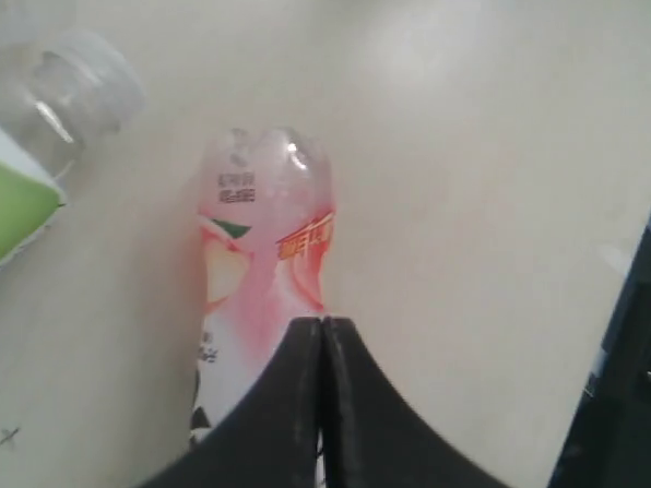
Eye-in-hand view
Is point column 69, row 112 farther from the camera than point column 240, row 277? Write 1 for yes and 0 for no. 0
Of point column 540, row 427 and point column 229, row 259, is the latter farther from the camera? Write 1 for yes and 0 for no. 0
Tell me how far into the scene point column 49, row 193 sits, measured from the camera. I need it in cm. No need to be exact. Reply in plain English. Maybe 19 cm.
